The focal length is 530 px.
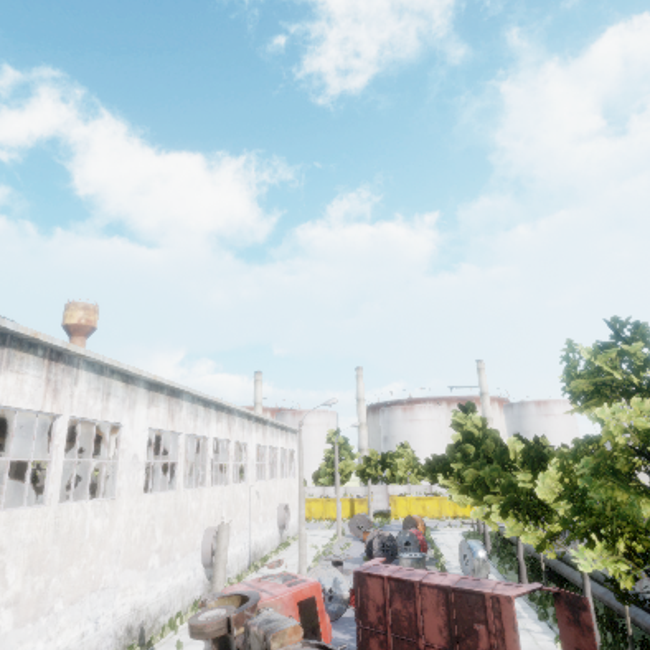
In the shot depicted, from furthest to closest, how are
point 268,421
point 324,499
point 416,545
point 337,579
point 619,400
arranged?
point 324,499, point 268,421, point 416,545, point 337,579, point 619,400

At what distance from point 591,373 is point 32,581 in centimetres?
1641

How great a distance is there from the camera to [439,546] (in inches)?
1745

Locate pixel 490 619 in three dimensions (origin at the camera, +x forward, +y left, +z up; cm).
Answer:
(1409, -414, -736)

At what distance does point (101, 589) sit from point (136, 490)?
360cm

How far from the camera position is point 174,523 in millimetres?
24528

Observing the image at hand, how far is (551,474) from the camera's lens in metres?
20.5

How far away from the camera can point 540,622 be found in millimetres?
23139

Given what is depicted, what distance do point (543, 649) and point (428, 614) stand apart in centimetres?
746

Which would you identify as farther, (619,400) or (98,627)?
(98,627)

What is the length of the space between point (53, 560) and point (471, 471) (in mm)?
20758

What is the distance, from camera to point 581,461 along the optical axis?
14552 millimetres

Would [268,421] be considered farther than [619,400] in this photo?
Yes

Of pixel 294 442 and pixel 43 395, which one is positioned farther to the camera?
pixel 294 442

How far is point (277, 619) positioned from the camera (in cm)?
1263

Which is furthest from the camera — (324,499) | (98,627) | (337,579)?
(324,499)

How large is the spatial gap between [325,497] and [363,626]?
174 ft

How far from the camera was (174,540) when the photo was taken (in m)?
24.5

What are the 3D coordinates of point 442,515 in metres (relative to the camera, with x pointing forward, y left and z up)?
(65.08, -13.85, -22.35)

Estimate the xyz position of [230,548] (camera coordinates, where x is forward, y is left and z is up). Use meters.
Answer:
(32.36, 5.67, -13.13)

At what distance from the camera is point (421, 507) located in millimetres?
66196

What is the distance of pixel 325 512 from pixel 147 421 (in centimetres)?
4951

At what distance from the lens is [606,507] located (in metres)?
14.0
